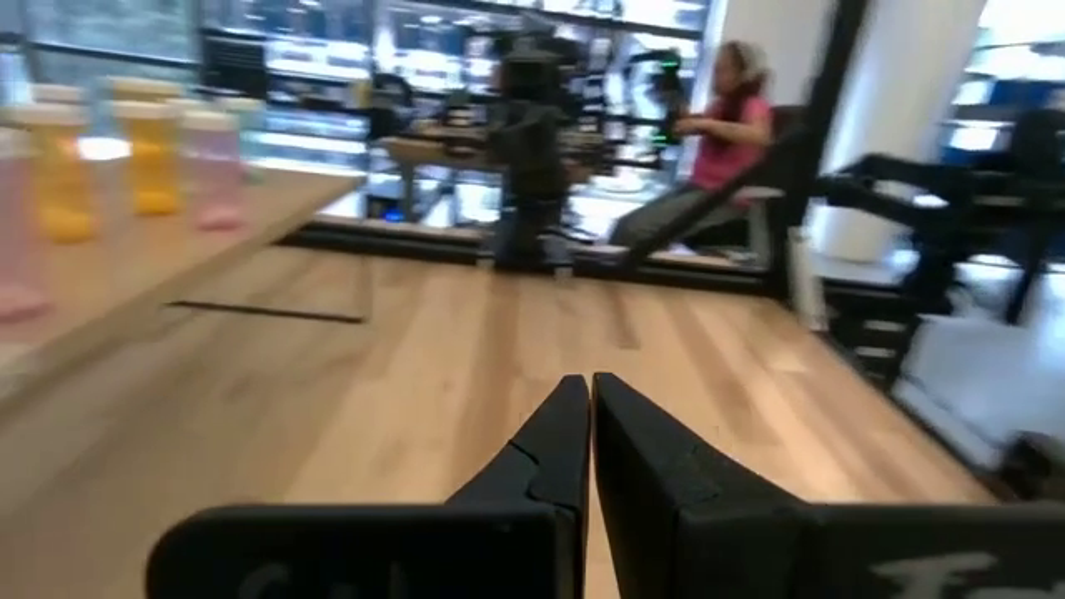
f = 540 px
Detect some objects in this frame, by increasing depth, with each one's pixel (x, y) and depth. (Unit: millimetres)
- pink bottle: [22, 292]; 183 mm
- yellow bottle: [60, 185]; 250 mm
- yellow bottle: [152, 132]; 299 mm
- pink bottle: [212, 138]; 306 mm
- yellow bottle: [123, 89]; 383 mm

